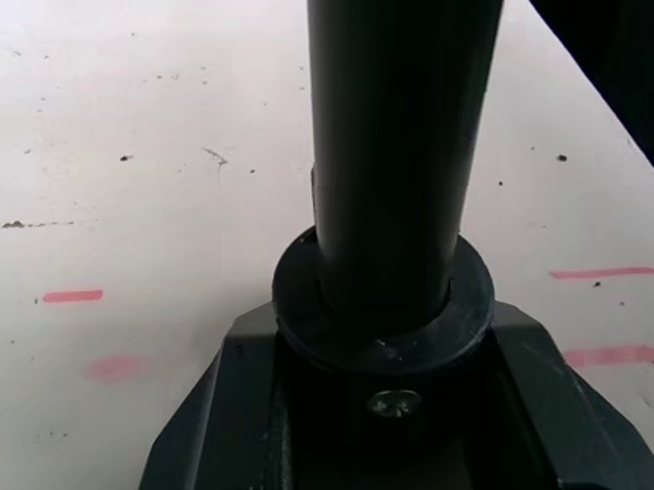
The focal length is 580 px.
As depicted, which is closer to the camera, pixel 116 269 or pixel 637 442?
pixel 637 442

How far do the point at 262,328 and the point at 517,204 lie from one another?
79 millimetres

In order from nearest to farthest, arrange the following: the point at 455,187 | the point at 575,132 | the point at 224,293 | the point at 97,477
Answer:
the point at 455,187
the point at 97,477
the point at 224,293
the point at 575,132

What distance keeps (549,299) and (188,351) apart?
0.069 m

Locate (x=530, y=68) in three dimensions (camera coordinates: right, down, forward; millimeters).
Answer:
(62, -54, 178)

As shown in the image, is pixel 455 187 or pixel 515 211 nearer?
pixel 455 187

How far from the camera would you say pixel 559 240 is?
12.5 centimetres

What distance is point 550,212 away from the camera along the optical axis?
13.1cm

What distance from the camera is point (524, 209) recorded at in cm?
13.1

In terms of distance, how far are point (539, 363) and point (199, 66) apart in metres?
0.136

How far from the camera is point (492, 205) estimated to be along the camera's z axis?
5.20 inches

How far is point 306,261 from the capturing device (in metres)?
0.080

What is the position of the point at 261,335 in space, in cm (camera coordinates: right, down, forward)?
(-0.9, 1.2, 7.5)

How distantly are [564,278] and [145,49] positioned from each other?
0.448ft

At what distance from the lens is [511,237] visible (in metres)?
0.125

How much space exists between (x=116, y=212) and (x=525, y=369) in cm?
9.2

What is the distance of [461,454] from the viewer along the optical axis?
3.36 inches

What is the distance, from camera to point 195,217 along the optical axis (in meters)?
0.125

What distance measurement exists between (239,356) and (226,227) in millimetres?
55

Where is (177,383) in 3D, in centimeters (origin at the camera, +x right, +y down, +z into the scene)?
(-2.5, 2.3, 9.5)

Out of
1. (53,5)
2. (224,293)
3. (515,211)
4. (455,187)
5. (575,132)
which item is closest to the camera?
(455,187)

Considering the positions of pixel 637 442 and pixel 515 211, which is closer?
pixel 637 442

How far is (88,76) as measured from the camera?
163mm
